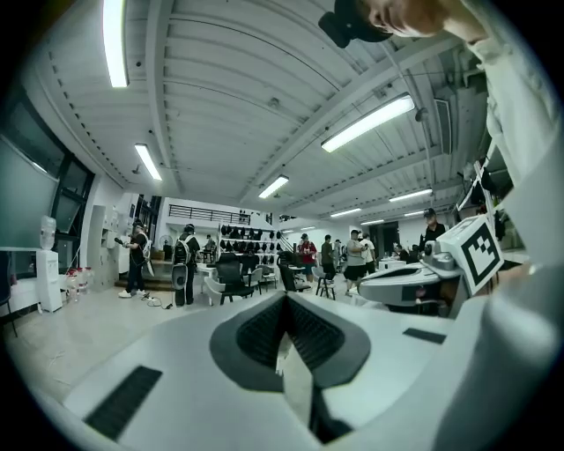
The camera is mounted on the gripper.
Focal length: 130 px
### the depth at point <326, 183>?
Approximately 329 centimeters

### distance from camera to point <258, 151>?
Approximately 214 centimeters

### how far is point <233, 234> from point <326, 183> in real life
Approximately 294 centimeters

### Along the viewing direction, how far away is point <285, 225>?
Approximately 500 centimeters

### Tell me the distance between the camera and point <257, 149>.
Approximately 210 centimeters

